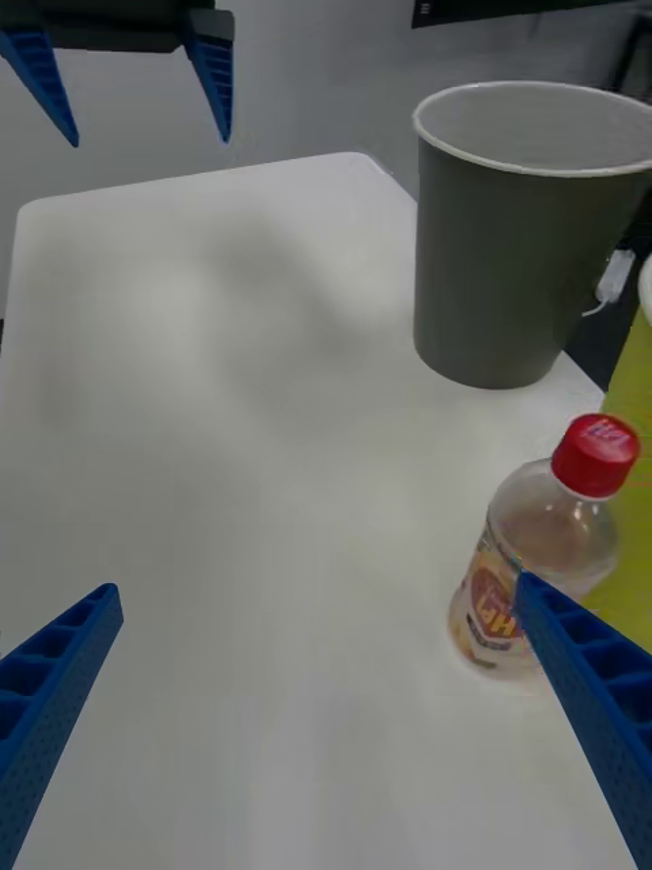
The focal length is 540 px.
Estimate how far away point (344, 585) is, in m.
0.414
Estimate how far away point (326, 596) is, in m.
0.408
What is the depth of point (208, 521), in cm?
45.1
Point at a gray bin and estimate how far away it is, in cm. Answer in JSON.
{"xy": [523, 231], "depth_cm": 41.2}
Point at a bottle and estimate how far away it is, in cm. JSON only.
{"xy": [544, 559], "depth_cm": 25.6}
